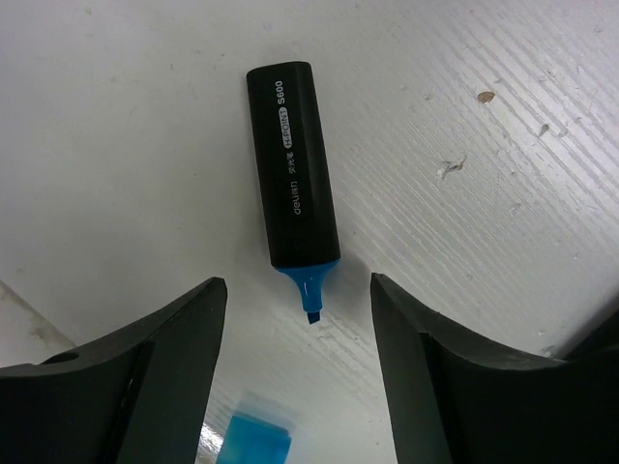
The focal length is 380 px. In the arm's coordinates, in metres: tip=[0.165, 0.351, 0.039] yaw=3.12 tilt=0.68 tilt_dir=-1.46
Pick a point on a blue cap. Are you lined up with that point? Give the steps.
Blue cap: pixel (252, 442)
Going straight down, the gripper lands at: (297, 284)
Offset right in the image ≈ -0.024 m
Offset up in the image ≈ -0.082 m
Image right, in the arm's axes = (cos(yaw), sin(yaw)) = (cos(3.12), sin(3.12)) = (-1.000, 0.022)
Image up, in the arm's axes = (-sin(yaw), cos(yaw)) = (-0.022, -1.000)
Move = offset right × image right + offset up × image up = -0.024 × (-1.000, 0.022) + (-0.082) × (-0.022, -1.000) = (0.026, 0.081) m
New position = tip + move = (0.165, 0.351) + (0.026, 0.081) = (0.191, 0.432) m
Length of the move = √(0.026² + 0.081²) = 0.085 m
Lined up (within 0.02 m)? 0.085 ≥ 0.02, so no
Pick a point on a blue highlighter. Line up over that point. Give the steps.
Blue highlighter: pixel (291, 157)
Going straight down, the gripper lands at: (297, 284)
Offset right in the image ≈ -0.001 m
Offset up in the image ≈ 0.049 m
Image right, in the arm's axes = (cos(yaw), sin(yaw)) = (cos(3.12), sin(3.12)) = (-1.000, 0.022)
Image up, in the arm's axes = (-sin(yaw), cos(yaw)) = (-0.022, -1.000)
Move = offset right × image right + offset up × image up = -0.001 × (-1.000, 0.022) + 0.049 × (-0.022, -1.000) = (0.000, -0.049) m
New position = tip + move = (0.165, 0.351) + (0.000, -0.049) = (0.165, 0.302) m
Length of the move = √(0.000² + (-0.049)²) = 0.049 m
Already lined up (within 0.02 m)? 0.049 ≥ 0.02, so no
